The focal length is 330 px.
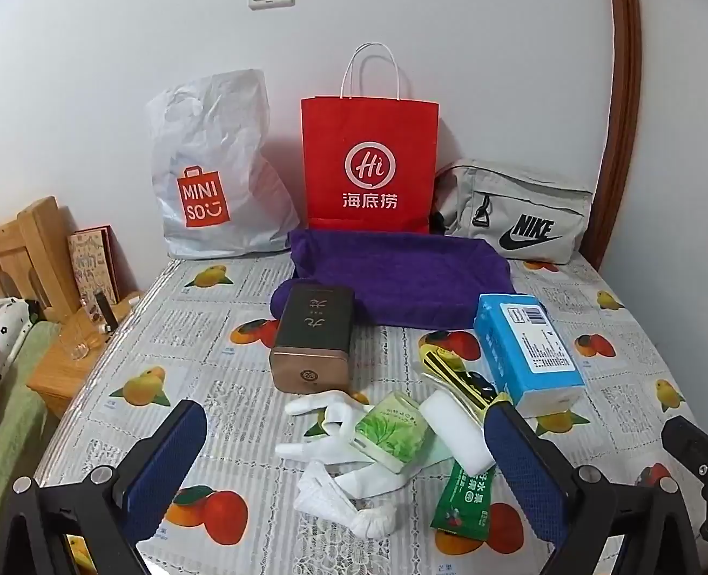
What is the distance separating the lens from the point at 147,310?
45.0 cm

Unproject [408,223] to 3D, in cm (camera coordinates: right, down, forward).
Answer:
(10.0, -11.8, 59.5)

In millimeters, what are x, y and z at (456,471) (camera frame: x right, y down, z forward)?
(96, 169, 263)

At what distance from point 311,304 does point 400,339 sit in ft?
0.41

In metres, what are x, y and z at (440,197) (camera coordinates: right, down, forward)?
(0.170, -0.177, 0.619)

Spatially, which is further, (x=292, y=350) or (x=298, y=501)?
(x=292, y=350)

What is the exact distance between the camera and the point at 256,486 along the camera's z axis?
25.1 centimetres

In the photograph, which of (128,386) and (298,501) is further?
(128,386)

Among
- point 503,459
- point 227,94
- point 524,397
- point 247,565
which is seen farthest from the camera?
point 227,94

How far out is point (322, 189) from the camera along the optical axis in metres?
0.57

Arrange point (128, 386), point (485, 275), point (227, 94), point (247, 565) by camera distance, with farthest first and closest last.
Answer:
point (485, 275) → point (227, 94) → point (128, 386) → point (247, 565)

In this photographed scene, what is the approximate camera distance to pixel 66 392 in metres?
0.48

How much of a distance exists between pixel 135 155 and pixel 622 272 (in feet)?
3.96

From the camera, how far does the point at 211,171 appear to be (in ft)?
1.49

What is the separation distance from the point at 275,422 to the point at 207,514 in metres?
0.12

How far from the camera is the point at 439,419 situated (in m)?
0.26

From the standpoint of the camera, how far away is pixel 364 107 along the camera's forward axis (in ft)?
1.59

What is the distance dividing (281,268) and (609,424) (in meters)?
0.55

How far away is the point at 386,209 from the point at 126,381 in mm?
496

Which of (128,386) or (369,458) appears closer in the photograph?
(369,458)

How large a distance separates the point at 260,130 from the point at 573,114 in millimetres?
682

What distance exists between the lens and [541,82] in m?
0.54

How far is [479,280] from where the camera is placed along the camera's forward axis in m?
0.52
